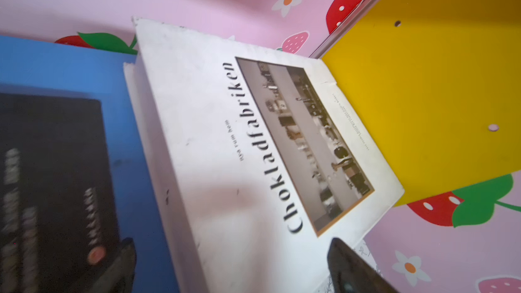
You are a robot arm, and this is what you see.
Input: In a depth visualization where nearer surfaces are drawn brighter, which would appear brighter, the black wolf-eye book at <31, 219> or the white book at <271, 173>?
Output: the black wolf-eye book
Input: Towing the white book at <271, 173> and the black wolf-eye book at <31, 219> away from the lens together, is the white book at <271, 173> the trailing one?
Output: no
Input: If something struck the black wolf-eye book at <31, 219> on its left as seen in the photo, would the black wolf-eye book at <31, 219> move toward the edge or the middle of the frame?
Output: the middle
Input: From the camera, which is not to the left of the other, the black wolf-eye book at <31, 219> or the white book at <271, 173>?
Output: the white book
